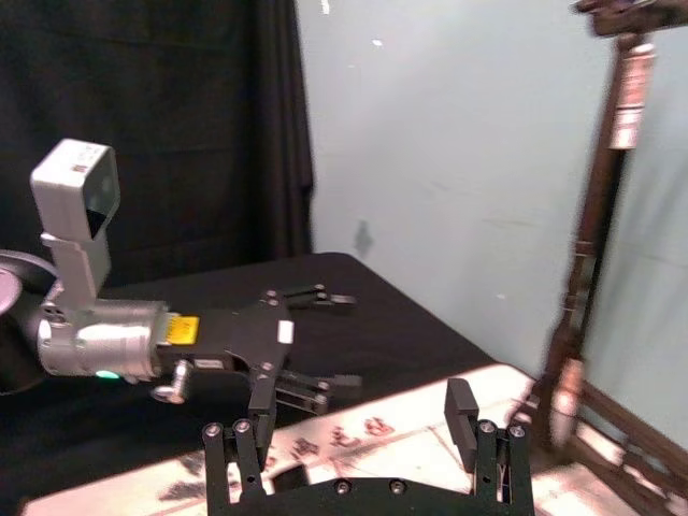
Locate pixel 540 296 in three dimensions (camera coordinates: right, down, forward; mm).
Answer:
(208, 40, 441)

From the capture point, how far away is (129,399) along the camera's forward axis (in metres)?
0.443

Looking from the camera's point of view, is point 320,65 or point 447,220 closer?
point 447,220

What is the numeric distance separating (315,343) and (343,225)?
427mm

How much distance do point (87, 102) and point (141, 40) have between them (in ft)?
0.465

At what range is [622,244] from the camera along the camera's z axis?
35.2 centimetres

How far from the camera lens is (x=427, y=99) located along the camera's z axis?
1.849 ft

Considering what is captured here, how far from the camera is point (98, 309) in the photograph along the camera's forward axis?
297mm

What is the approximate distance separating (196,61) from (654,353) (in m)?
0.813

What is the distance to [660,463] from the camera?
0.817 ft

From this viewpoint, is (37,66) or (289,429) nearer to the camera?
(289,429)

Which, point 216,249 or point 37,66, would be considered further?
point 216,249

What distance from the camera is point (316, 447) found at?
1.230 feet

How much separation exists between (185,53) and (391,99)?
0.401 metres

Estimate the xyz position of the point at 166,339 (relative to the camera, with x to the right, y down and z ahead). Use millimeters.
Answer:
(-125, 58, 300)

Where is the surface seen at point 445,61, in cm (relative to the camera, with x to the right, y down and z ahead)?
(12.8, -24.1, 51.6)

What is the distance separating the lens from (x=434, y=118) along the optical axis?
55.6 cm

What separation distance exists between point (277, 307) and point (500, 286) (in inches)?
11.46

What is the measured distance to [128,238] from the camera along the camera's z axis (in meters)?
0.799

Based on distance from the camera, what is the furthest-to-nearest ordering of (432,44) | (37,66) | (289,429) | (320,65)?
1. (320,65)
2. (37,66)
3. (432,44)
4. (289,429)

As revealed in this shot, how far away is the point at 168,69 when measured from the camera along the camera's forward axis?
758mm

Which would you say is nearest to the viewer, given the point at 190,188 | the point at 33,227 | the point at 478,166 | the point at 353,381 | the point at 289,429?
the point at 353,381

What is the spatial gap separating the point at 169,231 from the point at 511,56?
67.5 cm
